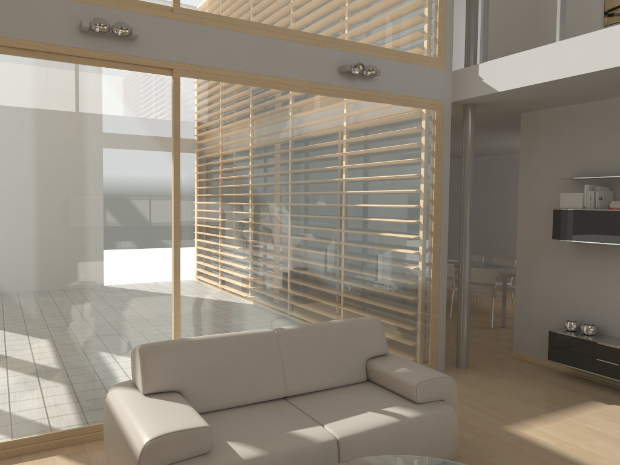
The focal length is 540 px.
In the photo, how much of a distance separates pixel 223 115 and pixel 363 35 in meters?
1.55

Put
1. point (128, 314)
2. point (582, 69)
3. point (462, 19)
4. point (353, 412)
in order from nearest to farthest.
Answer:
point (353, 412) → point (128, 314) → point (582, 69) → point (462, 19)

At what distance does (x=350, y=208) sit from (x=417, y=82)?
4.62 feet

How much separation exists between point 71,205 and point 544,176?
4589 mm

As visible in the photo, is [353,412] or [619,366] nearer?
[353,412]

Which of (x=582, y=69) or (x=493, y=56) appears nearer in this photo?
(x=582, y=69)

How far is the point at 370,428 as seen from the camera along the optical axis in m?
3.05

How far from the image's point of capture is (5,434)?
138 inches

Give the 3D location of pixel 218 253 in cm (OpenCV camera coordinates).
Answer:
(-71, 17, 417)

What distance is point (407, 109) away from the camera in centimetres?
504

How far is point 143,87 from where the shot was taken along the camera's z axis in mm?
3841

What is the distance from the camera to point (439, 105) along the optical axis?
5.23 meters

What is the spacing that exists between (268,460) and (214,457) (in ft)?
0.88

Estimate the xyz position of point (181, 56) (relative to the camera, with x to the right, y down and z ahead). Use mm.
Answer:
(-943, -1294, 3937)

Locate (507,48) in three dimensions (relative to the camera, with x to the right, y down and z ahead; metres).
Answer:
(2.22, -2.07, 6.06)

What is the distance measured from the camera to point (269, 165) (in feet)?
14.3

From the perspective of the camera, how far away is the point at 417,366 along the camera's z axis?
3.67m

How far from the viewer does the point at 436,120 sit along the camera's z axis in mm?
5227

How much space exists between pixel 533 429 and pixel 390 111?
291 cm

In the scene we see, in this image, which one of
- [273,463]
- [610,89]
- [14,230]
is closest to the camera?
[273,463]

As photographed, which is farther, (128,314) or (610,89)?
(610,89)

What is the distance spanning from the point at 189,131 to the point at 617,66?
3165mm

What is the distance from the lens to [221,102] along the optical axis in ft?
13.5
